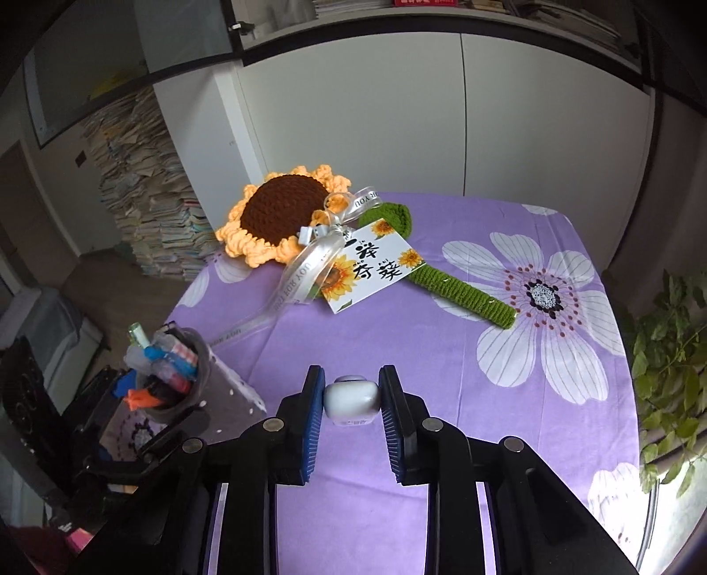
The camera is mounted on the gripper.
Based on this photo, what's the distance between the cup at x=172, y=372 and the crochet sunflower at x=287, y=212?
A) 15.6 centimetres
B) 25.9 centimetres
B) 25.9 centimetres
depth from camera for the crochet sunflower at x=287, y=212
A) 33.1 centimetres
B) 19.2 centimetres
A) 33.1 centimetres
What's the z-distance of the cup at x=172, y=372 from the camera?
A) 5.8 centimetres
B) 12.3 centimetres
B) 12.3 centimetres
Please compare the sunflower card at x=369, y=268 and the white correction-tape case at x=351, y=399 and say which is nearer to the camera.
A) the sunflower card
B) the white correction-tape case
B) the white correction-tape case
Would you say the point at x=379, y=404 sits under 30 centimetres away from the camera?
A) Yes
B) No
A) Yes
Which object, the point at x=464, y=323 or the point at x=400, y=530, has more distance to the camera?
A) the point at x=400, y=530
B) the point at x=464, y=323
B) the point at x=464, y=323
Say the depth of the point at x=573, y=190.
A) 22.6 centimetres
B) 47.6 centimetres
B) 47.6 centimetres
